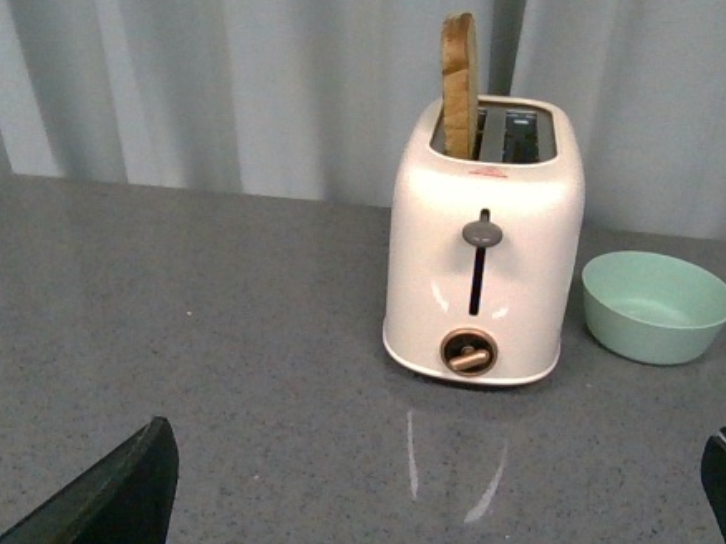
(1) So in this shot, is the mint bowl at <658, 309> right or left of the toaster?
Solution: Right.
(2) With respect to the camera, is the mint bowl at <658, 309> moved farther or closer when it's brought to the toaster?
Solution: Closer.
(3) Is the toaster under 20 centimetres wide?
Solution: Yes.
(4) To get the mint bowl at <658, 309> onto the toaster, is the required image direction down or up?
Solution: Up.
